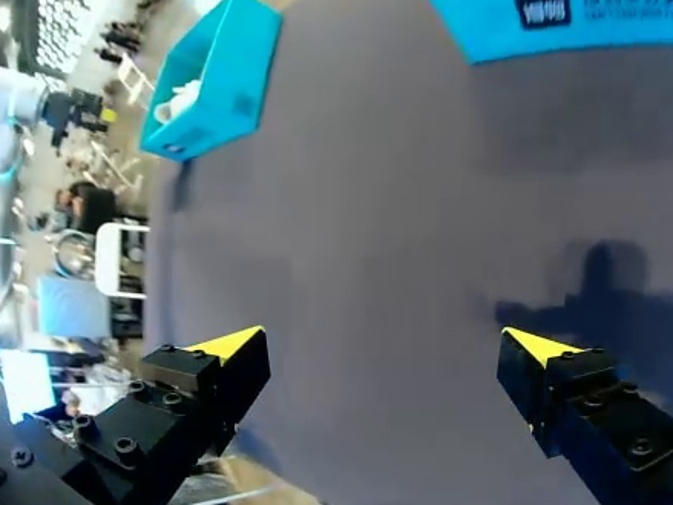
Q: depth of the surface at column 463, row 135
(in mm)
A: 322 mm
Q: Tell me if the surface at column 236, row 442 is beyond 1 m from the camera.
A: No
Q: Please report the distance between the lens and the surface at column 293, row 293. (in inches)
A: 18.6 in
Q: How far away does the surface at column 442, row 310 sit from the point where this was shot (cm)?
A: 33.1 cm
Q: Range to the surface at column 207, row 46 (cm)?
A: 68.7 cm
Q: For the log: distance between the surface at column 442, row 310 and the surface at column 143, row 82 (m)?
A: 4.566 m
